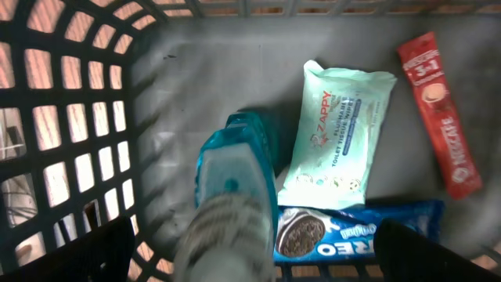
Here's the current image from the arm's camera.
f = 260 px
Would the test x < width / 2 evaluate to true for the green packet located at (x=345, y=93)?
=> no
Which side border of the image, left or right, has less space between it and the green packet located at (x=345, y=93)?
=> right
